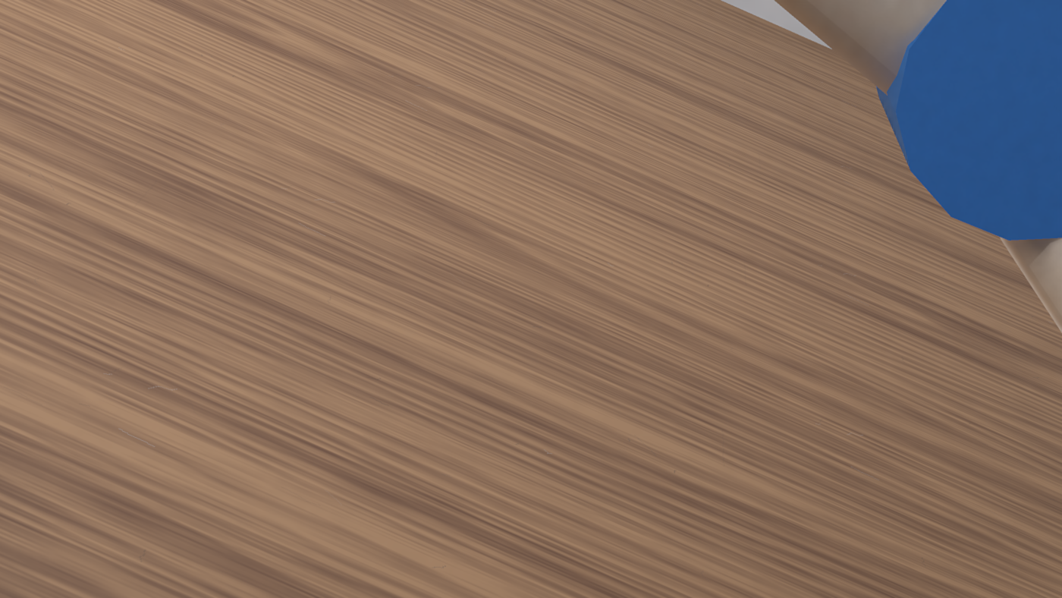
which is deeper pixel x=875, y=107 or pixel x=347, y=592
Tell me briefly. Pixel x=875, y=107 is further away.
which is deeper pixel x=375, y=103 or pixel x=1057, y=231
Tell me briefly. Pixel x=375, y=103 is further away.
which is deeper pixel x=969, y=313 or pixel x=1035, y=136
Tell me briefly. Pixel x=969, y=313 is further away.
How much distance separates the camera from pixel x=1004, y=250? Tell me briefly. Looks like 1.86 m.
